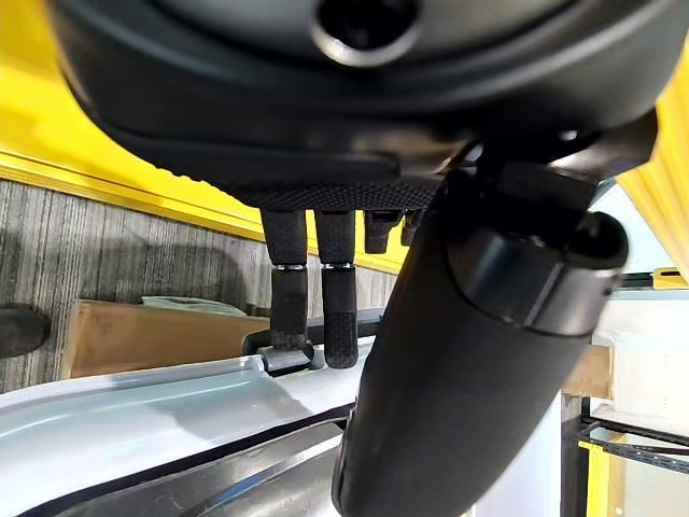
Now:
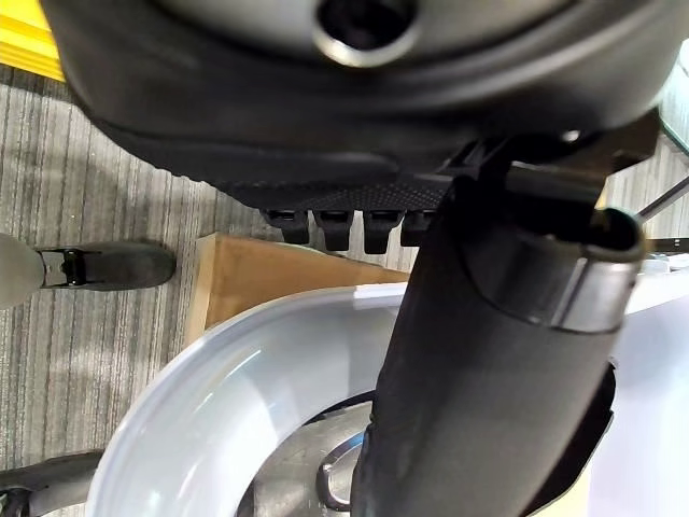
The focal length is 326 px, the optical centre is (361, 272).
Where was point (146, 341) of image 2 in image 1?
hidden
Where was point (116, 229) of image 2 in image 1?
out of view
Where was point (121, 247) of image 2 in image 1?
out of view
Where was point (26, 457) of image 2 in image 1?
out of view
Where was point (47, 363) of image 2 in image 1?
out of view
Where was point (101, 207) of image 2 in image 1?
out of view
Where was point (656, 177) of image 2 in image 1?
hidden
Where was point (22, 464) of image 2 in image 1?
out of view
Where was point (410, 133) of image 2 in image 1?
on the gripper
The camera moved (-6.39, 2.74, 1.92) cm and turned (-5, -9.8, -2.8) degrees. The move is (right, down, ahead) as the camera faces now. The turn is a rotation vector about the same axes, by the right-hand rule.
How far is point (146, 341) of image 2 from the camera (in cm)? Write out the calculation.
In image 1: hidden, so can't triangulate
Depth ≈ 47.5 cm
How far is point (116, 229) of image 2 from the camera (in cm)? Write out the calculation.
In image 1: out of view, so can't triangulate
Depth ≈ 45.0 cm
